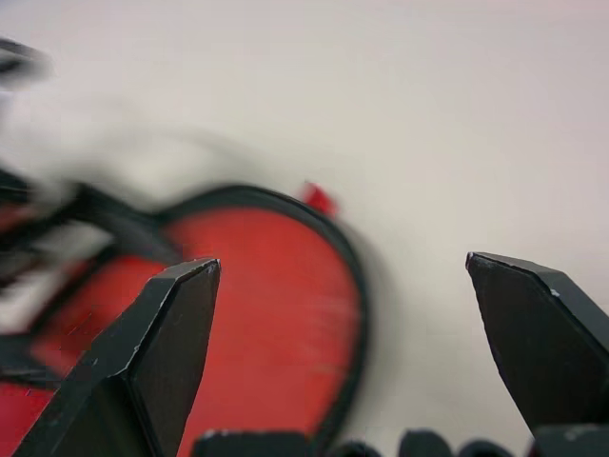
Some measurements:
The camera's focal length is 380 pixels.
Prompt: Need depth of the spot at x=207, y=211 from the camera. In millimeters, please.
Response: The depth is 240 millimeters.

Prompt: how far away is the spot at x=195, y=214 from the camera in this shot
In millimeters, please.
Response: Estimated at 240 millimeters.

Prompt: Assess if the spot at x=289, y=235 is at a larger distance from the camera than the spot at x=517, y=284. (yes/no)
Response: Yes

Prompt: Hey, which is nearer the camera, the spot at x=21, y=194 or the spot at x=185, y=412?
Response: The spot at x=185, y=412 is closer to the camera.

